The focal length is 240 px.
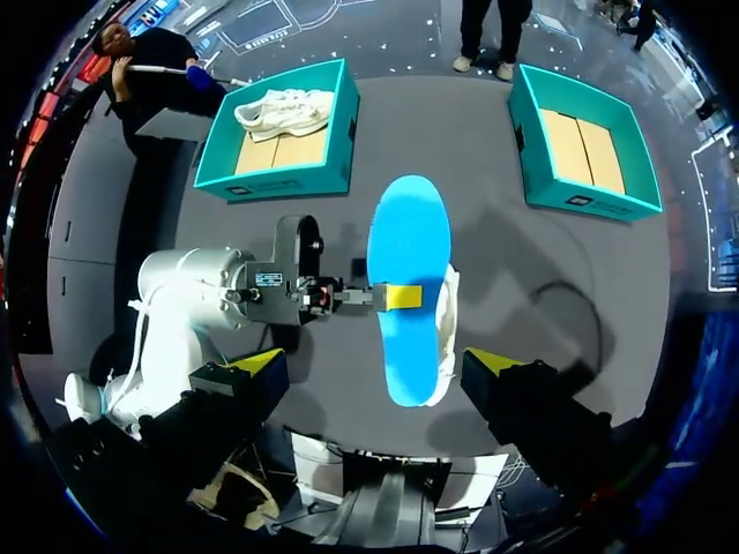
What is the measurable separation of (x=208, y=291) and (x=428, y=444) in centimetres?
55.6

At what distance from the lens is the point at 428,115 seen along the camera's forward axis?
0.499 meters

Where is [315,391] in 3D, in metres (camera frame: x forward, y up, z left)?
(0.516, -0.297, 0.133)

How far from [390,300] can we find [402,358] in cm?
7.3

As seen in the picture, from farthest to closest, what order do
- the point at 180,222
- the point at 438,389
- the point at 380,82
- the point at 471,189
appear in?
1. the point at 180,222
2. the point at 380,82
3. the point at 471,189
4. the point at 438,389

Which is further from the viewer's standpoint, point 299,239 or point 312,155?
point 312,155

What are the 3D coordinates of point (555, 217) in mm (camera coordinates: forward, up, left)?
(427, 110, -412)

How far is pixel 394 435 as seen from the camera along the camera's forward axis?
47.4 cm

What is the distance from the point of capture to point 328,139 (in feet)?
1.283

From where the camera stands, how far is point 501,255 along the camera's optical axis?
45.3 cm

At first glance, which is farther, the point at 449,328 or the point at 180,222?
the point at 180,222

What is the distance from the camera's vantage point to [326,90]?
19.78 inches

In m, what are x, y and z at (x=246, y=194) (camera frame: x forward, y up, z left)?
(0.540, 0.181, 0.316)

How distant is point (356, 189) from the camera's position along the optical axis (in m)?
0.524

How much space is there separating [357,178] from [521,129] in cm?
39.9

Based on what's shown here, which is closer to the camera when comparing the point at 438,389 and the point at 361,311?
the point at 438,389

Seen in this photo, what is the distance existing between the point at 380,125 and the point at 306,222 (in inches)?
16.56

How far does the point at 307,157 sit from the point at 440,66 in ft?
5.154

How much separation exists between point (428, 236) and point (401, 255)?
36mm

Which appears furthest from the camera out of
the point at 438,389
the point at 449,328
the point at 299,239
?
the point at 438,389

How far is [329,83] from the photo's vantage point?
47.8cm

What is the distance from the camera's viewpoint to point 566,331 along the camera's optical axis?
1.342 feet

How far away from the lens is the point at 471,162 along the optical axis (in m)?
0.475
